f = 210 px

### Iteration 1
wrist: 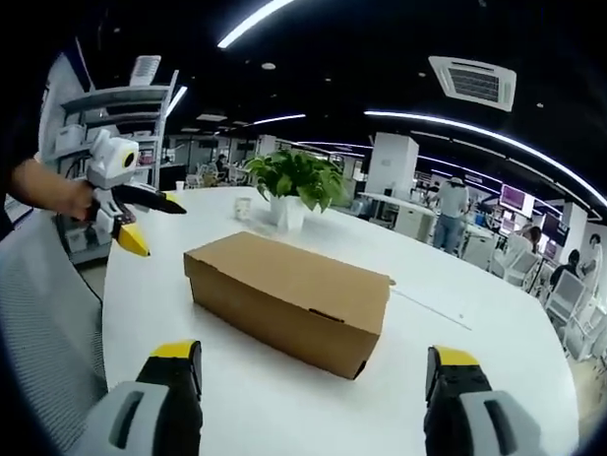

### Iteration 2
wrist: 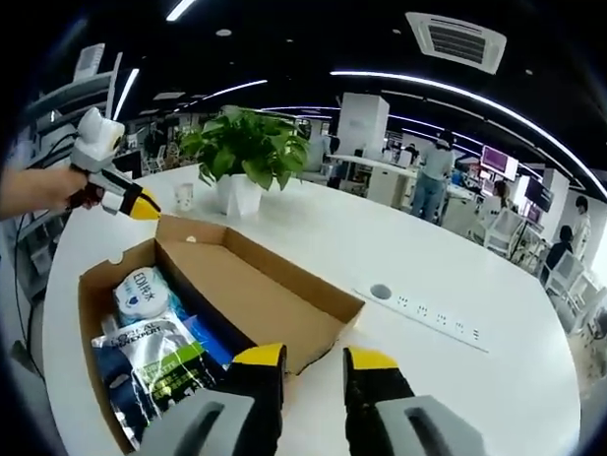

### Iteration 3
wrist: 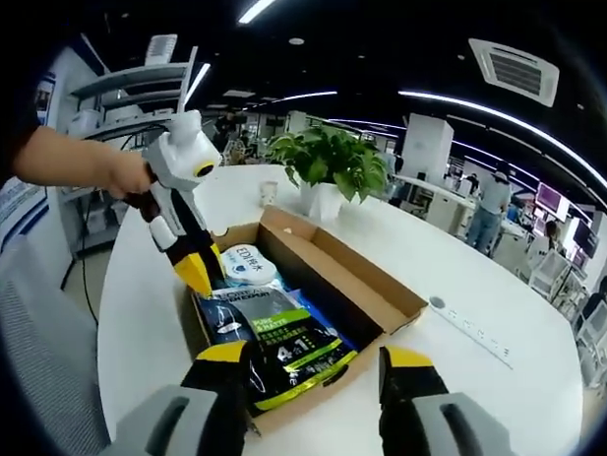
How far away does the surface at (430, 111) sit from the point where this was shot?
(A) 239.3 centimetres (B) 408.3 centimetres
B
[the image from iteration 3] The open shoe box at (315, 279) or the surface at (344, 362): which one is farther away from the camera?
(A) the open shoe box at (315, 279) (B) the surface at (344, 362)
A
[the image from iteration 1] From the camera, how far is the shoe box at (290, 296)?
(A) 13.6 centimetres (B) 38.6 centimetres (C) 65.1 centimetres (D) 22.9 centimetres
D
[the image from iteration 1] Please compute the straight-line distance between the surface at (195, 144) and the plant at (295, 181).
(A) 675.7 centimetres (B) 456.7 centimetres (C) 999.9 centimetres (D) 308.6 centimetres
A
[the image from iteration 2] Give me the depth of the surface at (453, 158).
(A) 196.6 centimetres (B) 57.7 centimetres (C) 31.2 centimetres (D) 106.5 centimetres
A
